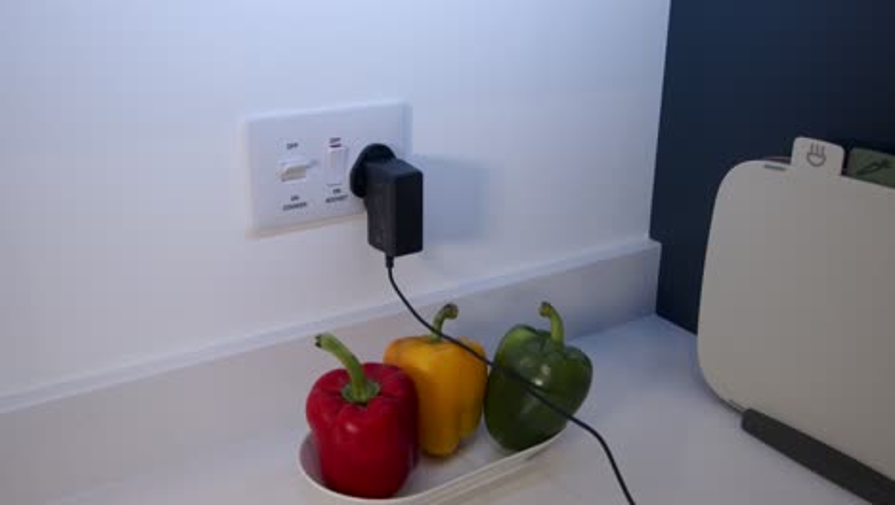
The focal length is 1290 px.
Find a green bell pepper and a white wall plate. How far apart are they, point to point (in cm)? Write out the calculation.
Green bell pepper: pixel (544, 375), depth ≈ 93.3 cm
White wall plate: pixel (314, 161), depth ≈ 93.9 cm
Gap across the image ≈ 22.7 cm
Depth gap = 93.9 - 93.3 = 0.6 cm
Distance = √(gap across the image² + depth gap²) = √(22.7² + 0.6²) = 22.7 cm
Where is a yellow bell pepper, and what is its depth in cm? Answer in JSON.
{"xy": [442, 385], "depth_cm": 92.0}
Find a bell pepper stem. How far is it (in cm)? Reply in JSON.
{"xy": [352, 368], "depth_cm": 86.6}
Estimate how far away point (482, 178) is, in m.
1.046
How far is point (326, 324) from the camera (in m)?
0.985
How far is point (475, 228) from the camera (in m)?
1.055
